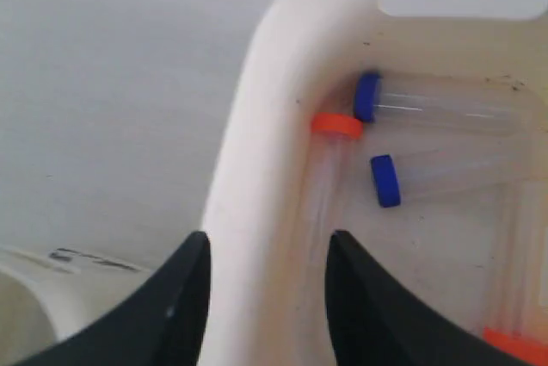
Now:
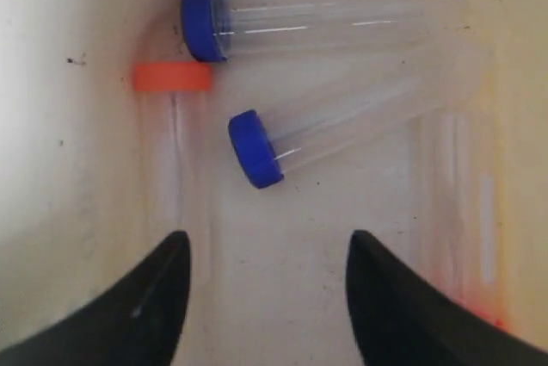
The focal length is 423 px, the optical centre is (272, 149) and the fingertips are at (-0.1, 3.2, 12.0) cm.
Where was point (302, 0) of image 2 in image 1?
[435, 95]
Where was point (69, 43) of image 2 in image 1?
[299, 91]
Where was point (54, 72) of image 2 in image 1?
[281, 106]
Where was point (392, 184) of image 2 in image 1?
[479, 229]
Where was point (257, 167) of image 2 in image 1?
[386, 191]
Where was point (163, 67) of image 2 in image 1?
[336, 117]
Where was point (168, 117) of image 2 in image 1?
[328, 149]
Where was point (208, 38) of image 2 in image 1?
[370, 106]
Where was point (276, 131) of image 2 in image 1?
[402, 171]
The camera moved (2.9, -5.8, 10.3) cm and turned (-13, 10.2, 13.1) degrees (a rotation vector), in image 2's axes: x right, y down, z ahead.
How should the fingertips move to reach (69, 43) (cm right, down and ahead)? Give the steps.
Same point in image 1: (299, 91)
Lens distortion: small
Without the rotation = (299, 91) rotated by (13, -10.2, -13.1) degrees = (197, -8)
Parallax in x = 197 - 69 = 128 px
Pixels from centre = 197 - 272 = -75 px
Depth = (focal length * move right - pixels from centre * move ahead) / parallax = (423 * 2.9 - (-75) * 10.3) / 128 = (1226.7 - (-772.5)) / 128 = 1999.2 / 128 = 15.6 cm
Right of the camera = (x - centre x) * depth / focal length = (69 - 272) * 15.6 / 423 = -7.5 cm
Down from the camera = (y - centre y) * depth / focal length = (43 - 149) * 15.6 / 423 = -3.9 cm
From the fingertips = (right, down, depth) - fingertips = (-7.5, -3.9, 15.6) - (-0.1, 3.2, 12.0) = (-7.4, -7.1, 3.6) cm
If I closed now, would that point be between the fingertips? no
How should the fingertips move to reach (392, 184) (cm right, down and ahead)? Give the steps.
Same point in image 1: (479, 229)
Lens distortion: small
Without the rotation = (479, 229) rotated by (13, -10.2, -13.1) degrees = (393, 93)
Parallax in y = 93 - 184 = -91 px
Pixels from centre = 93 - 149 = -56 px
Depth = (focal length * move down - pixels from centre * move ahead) / parallax = (423 * (-5.8) - (-56) * 10.3) / (-91) = (-2453.4 - (-576.8)) / (-91) = -1876.6 / (-91) = 20.6 cm
Right of the camera = (x - centre x) * depth / focal length = (392 - 272) * 20.6 / 423 = 5.8 cm
Down from the camera = (y - centre y) * depth / focal length = (184 - 149) * 20.6 / 423 = 1.7 cm
From the fingertips = (right, down, depth) - fingertips = (5.8, 1.7, 20.6) - (-0.1, 3.2, 12.0) = (5.9, -1.5, 8.6) cm
If I closed now, would that point be between the fingertips? no
